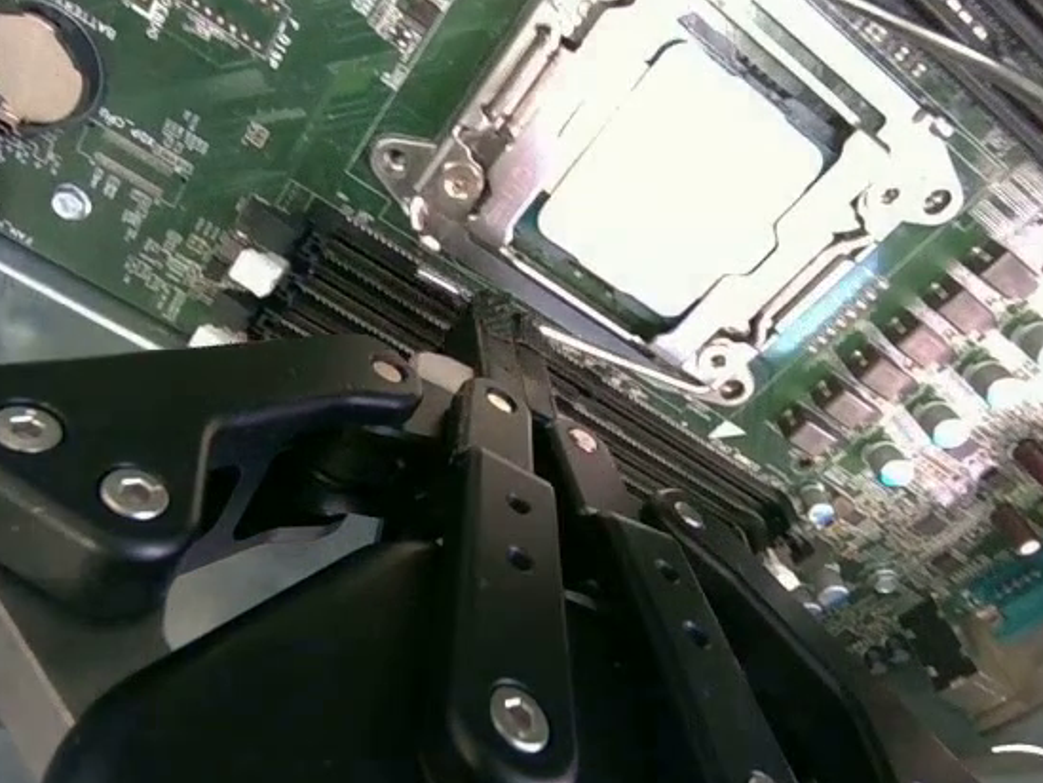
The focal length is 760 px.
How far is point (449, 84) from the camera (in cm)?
14.2
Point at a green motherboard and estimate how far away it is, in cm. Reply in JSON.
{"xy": [219, 111], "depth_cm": 14.7}
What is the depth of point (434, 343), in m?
0.171
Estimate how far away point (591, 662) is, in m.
0.082
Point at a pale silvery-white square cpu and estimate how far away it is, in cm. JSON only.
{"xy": [692, 168], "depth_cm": 14.1}
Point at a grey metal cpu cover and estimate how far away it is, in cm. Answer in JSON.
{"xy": [901, 130], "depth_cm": 14.2}
